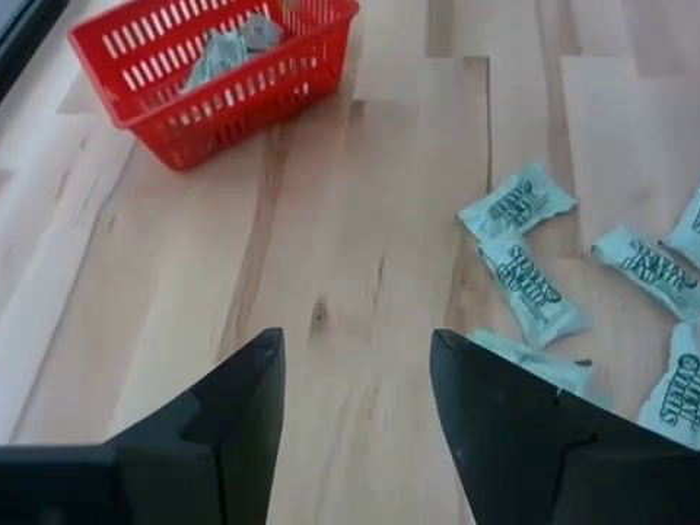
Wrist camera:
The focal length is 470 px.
Turn this picture through a full turn: is the packet at (683, 413) then on the left or right of it?
1) right 2) left
-> 1) right
If I crop the image to keep only what lies right of the gripper, will the packet at (683, 413) still be in the crop?
1) no 2) yes
-> 2) yes
